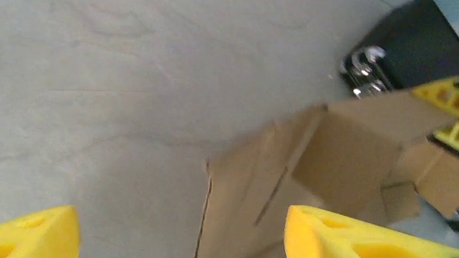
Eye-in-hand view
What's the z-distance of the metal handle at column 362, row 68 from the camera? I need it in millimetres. Depth: 441 mm.
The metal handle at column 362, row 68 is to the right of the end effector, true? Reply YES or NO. YES
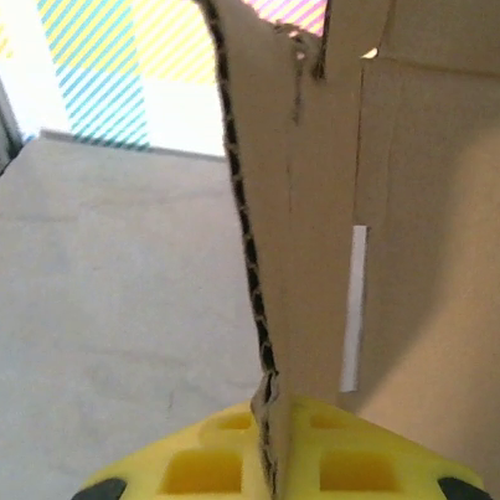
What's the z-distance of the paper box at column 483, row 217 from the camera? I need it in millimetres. Depth: 159 mm.
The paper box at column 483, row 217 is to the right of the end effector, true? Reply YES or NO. YES
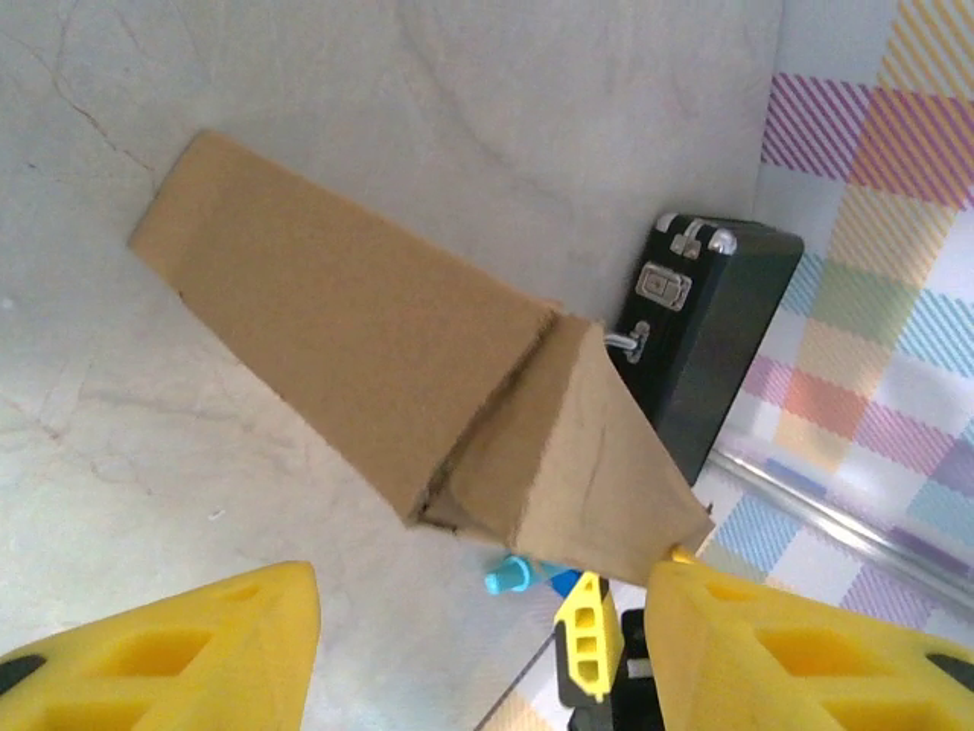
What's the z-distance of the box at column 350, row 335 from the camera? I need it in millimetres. Depth: 143 mm.
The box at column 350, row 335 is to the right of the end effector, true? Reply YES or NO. NO
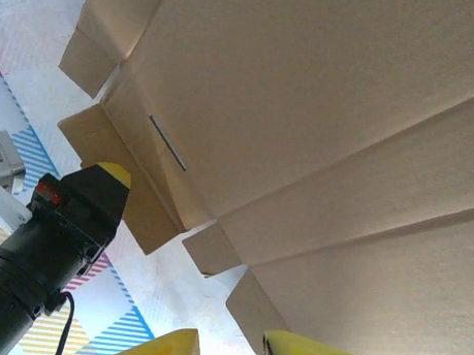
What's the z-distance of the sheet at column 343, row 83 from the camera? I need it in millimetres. Depth: 219 mm.
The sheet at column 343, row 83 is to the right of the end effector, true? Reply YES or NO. YES
